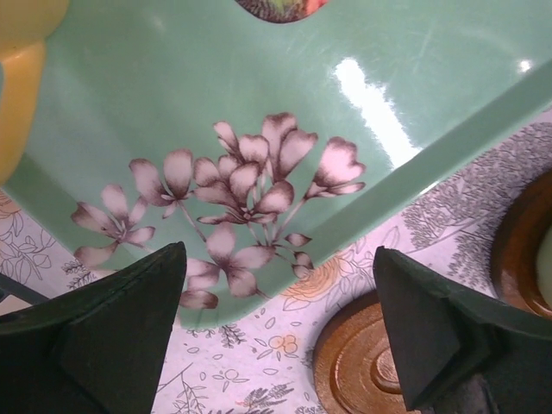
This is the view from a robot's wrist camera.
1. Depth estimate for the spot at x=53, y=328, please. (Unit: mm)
68 mm
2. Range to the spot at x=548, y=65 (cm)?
17.0 cm
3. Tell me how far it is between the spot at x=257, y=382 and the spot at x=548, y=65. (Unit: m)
0.234 m
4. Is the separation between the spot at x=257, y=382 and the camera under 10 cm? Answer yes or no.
no
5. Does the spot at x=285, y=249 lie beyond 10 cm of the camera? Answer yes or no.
yes
